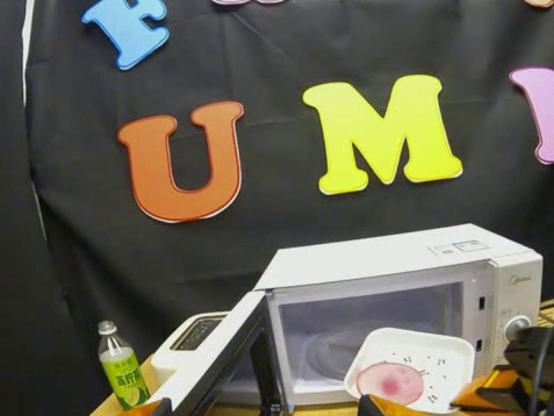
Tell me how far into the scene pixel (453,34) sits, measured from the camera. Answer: About 79.9 centimetres.
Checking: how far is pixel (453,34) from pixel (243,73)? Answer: About 56.2 centimetres.
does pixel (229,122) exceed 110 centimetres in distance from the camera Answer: No.
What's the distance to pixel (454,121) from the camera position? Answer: About 80.1 centimetres.
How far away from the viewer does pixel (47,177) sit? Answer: About 81.0 centimetres.
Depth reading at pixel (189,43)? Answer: About 82.4 centimetres.
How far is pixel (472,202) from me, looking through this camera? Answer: About 78.7 centimetres.
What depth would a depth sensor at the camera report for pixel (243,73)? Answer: About 82.5 centimetres.
